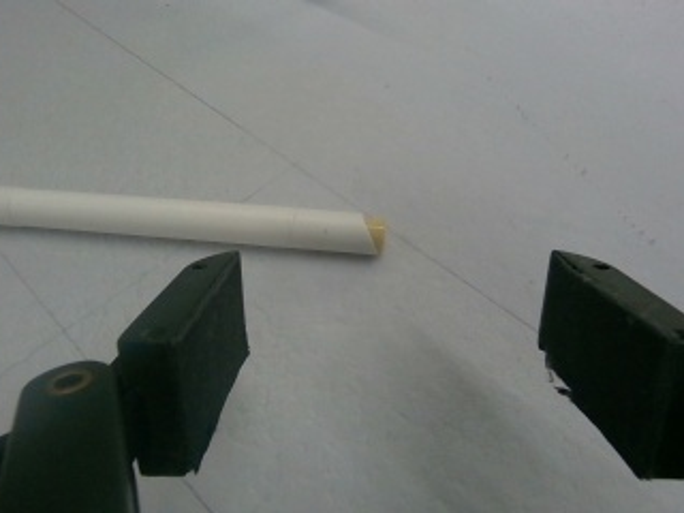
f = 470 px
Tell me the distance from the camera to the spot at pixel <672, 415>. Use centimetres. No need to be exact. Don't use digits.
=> Six centimetres
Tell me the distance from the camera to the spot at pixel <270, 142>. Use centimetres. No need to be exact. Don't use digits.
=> Eighteen centimetres
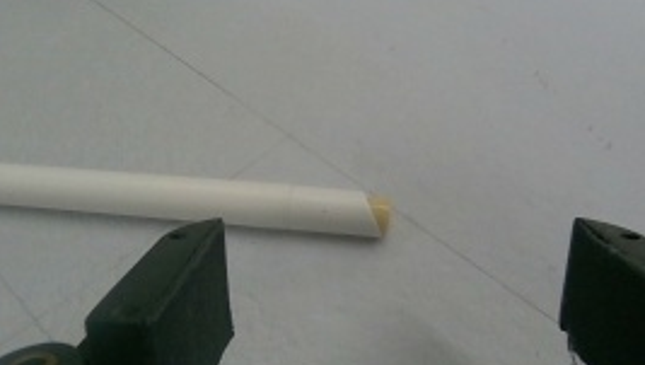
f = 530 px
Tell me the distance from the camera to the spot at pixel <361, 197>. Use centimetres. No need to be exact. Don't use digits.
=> Fifteen centimetres
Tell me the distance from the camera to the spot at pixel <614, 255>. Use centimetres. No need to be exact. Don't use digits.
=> Eight centimetres
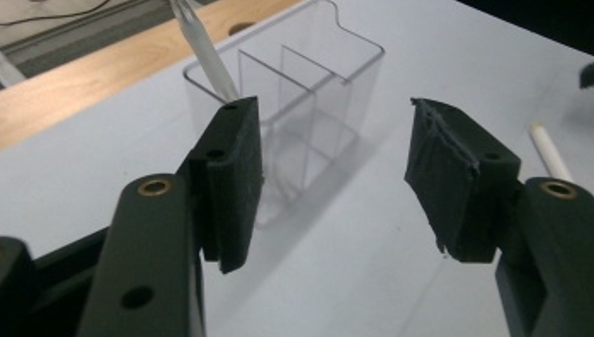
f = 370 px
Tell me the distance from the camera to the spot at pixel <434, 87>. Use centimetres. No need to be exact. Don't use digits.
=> Thirty-seven centimetres
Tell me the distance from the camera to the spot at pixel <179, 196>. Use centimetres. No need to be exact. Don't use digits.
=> Seven centimetres
